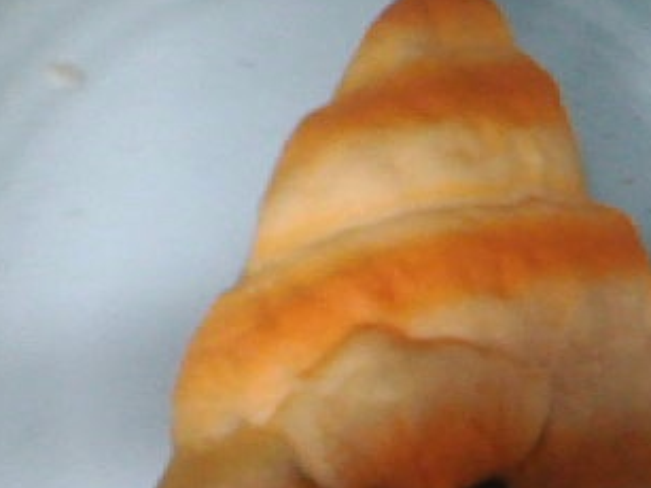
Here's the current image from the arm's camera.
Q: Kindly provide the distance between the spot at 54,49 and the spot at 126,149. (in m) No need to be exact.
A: 0.02 meters
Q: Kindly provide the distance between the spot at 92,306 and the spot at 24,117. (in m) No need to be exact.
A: 0.04 meters
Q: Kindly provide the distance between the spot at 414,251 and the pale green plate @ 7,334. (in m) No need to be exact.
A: 0.10 meters
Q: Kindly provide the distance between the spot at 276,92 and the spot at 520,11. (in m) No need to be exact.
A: 0.05 meters
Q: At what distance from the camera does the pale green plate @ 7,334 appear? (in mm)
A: 193 millimeters
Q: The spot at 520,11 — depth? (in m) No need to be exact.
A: 0.20 meters
